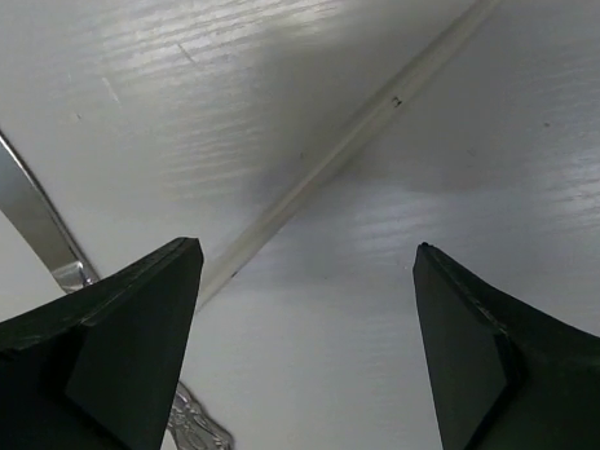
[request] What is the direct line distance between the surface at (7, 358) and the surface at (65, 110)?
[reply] Around 134mm.
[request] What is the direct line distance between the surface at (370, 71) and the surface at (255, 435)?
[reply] Around 168mm.
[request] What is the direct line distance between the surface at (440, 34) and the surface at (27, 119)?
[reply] Around 143mm.
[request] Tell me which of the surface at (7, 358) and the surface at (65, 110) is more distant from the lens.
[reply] The surface at (65, 110), I'd say.
